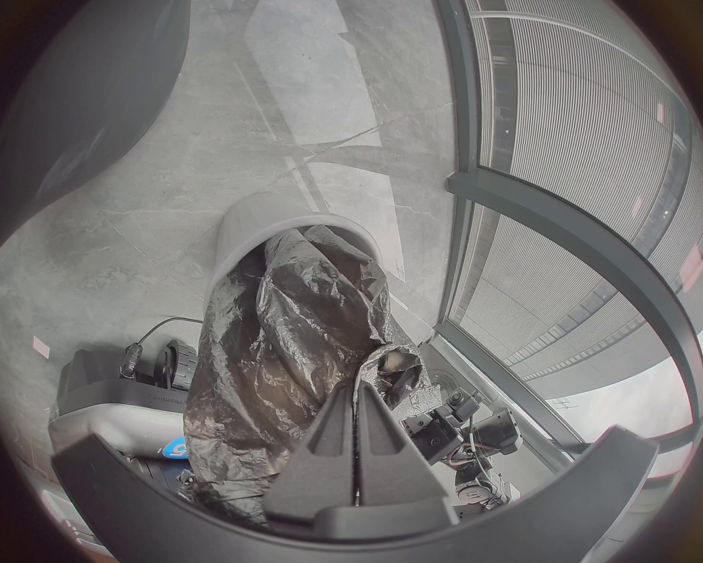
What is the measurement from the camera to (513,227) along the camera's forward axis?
2.144 feet

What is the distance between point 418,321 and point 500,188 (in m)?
1.007

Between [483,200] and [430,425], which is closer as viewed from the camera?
[430,425]

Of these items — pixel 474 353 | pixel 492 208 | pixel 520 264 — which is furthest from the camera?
pixel 474 353

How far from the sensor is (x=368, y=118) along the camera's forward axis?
0.345 metres

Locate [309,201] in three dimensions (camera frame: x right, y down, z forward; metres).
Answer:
(-0.092, -0.180, 0.396)

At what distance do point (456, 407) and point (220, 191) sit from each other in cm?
50.7

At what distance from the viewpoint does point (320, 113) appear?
0.955 feet

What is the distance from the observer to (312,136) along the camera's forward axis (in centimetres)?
31.3

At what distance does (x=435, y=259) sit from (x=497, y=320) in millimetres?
771

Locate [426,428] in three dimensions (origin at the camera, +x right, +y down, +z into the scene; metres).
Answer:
(0.094, 0.184, 0.194)

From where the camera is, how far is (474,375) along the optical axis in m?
1.546

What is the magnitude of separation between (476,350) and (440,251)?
122.9cm

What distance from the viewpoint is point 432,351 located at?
5.740 ft

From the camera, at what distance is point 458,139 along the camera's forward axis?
530 mm

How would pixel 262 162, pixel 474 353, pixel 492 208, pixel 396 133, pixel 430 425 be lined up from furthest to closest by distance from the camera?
1. pixel 474 353
2. pixel 492 208
3. pixel 396 133
4. pixel 262 162
5. pixel 430 425

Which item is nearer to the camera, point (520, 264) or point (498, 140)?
point (498, 140)

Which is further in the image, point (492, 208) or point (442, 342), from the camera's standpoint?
point (442, 342)

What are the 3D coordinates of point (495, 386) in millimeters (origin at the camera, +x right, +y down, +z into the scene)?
(1406, 1011, 1433)

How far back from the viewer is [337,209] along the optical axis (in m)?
0.448

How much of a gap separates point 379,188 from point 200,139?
418 mm

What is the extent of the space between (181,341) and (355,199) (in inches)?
22.15

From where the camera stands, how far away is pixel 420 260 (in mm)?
828
